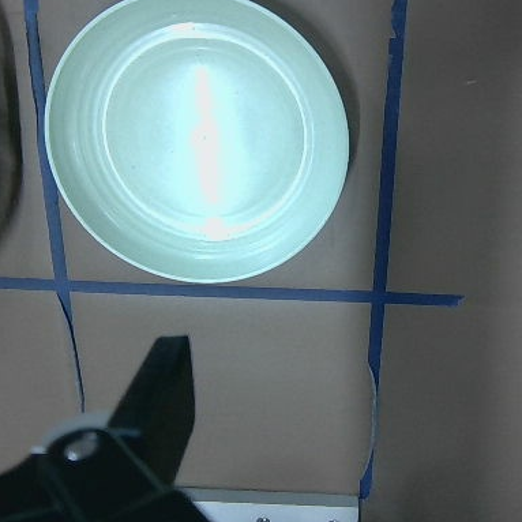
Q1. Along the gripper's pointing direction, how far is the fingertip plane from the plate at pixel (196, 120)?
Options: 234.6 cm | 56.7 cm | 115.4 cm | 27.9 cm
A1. 27.9 cm

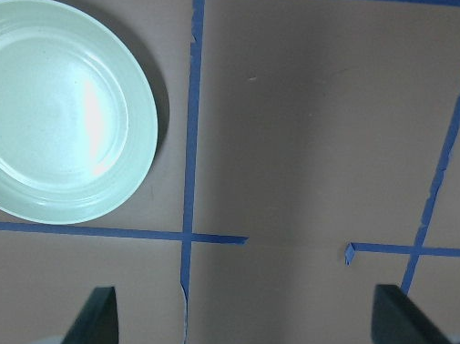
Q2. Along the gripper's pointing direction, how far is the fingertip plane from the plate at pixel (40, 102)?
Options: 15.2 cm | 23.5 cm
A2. 23.5 cm

